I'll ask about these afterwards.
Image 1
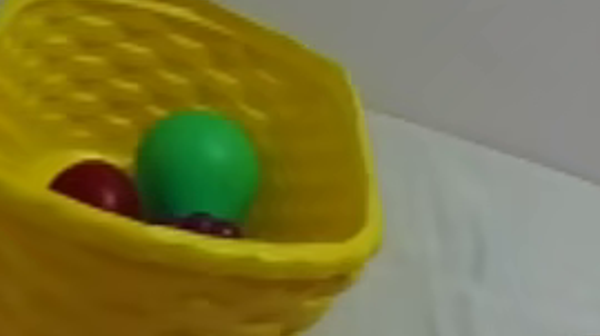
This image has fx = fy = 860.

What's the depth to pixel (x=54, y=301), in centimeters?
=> 29.3
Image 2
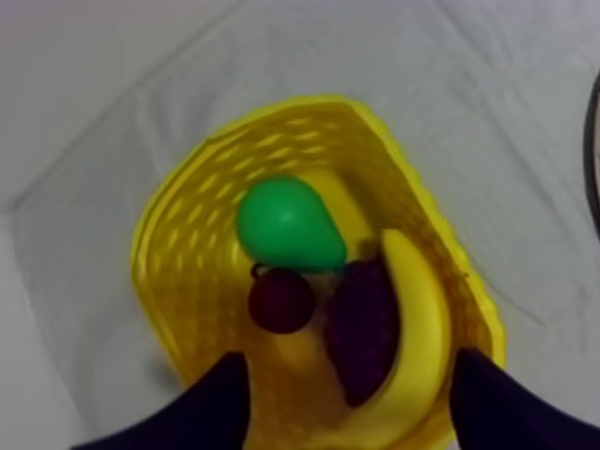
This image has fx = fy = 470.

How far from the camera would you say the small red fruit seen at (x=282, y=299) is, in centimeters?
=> 34.2
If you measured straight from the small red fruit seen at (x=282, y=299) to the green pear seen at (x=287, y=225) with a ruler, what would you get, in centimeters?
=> 6.4
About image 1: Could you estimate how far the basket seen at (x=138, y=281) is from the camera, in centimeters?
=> 28.5
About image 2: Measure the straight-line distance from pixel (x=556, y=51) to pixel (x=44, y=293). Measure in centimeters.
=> 57.8
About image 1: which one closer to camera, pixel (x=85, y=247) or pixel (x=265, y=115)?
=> pixel (x=85, y=247)
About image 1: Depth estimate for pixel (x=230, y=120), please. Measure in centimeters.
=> 45.5
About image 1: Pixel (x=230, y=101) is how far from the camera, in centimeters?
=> 48.4
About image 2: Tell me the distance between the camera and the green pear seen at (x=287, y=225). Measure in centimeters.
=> 31.1
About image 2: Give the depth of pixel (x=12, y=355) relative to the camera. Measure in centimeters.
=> 40.6
